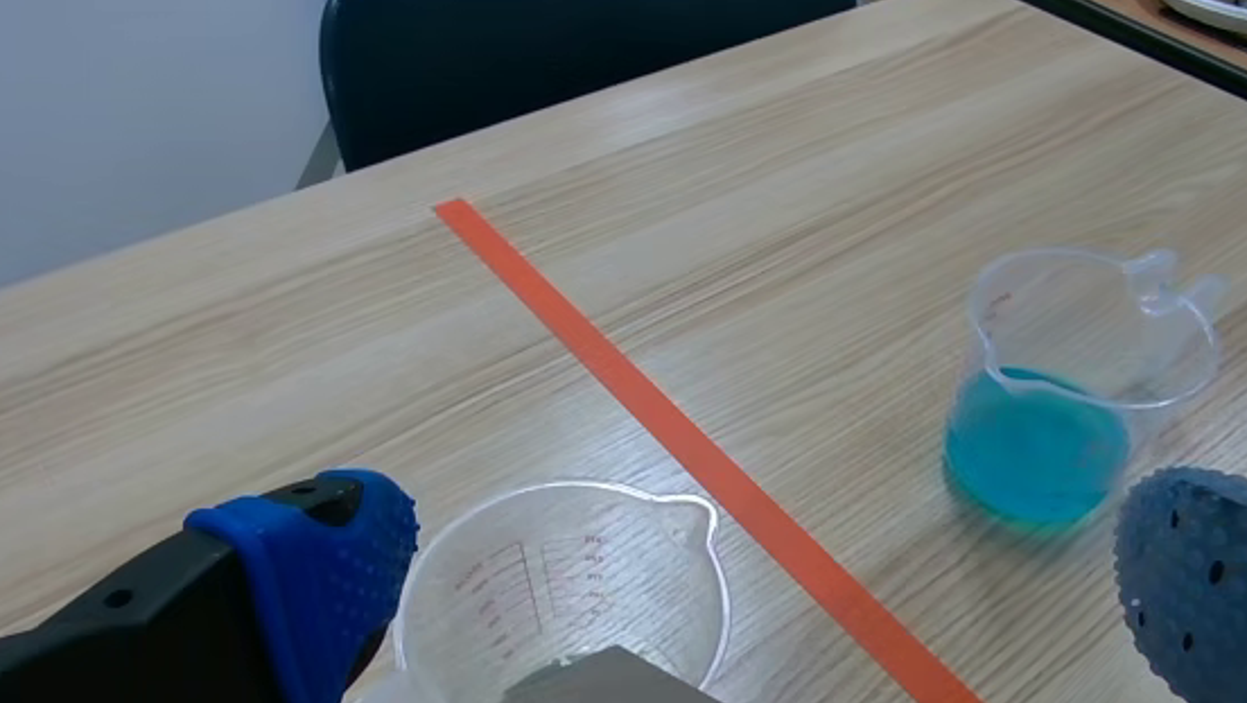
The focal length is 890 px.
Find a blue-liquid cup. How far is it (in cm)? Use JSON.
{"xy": [1087, 353], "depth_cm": 39.6}
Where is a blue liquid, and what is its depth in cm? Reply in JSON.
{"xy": [1038, 455], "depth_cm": 35.3}
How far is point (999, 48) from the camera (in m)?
0.675
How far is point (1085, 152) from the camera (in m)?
0.582
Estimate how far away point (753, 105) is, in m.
0.608
